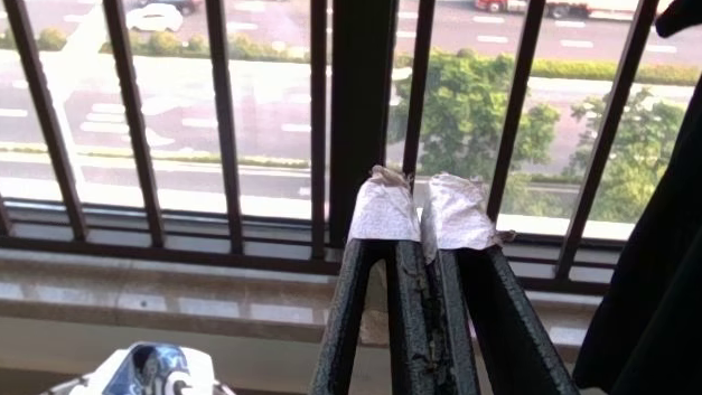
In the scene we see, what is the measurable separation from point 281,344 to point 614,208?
1.826ft

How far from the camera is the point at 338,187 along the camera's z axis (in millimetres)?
1077

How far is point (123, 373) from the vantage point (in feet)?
2.601

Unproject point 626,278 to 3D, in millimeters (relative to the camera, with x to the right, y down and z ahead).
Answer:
(240, 71, 624)

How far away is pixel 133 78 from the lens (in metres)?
0.954

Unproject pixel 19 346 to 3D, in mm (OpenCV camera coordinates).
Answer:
(-561, 253, 1211)

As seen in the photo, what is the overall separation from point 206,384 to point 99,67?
0.455m

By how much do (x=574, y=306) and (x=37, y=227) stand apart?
2.794 ft

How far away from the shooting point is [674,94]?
0.934 meters

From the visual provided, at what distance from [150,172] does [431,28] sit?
0.455m

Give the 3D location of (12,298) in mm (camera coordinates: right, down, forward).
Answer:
(-528, 158, 1120)

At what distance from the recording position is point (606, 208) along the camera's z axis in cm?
107.6

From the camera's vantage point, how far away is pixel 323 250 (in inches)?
43.85

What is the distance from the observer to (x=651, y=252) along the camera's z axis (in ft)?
1.926

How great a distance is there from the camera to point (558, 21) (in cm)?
87.5

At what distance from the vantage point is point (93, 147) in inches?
42.87

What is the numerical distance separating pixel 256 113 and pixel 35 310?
1.566 ft

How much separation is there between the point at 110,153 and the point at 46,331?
1.083 ft
